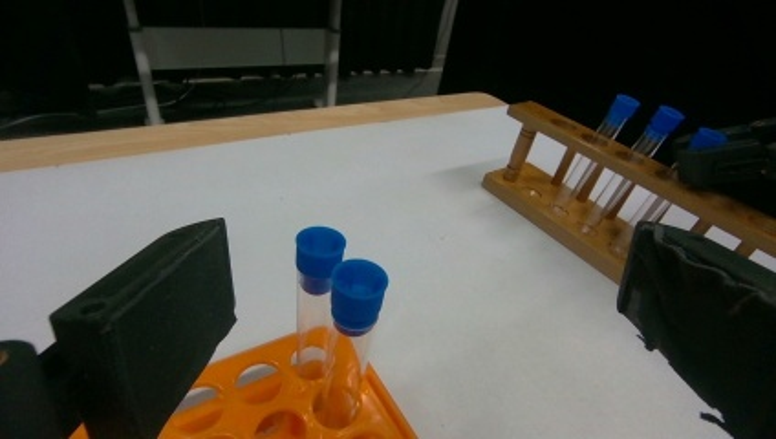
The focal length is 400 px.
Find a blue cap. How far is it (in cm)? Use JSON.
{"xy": [359, 278], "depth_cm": 12.0}
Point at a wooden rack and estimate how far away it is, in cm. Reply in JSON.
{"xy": [518, 183], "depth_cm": 38.2}
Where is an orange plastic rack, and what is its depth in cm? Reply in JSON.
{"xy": [251, 392], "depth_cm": 15.3}
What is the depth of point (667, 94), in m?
0.913
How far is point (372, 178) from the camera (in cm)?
37.9
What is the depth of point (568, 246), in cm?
33.6
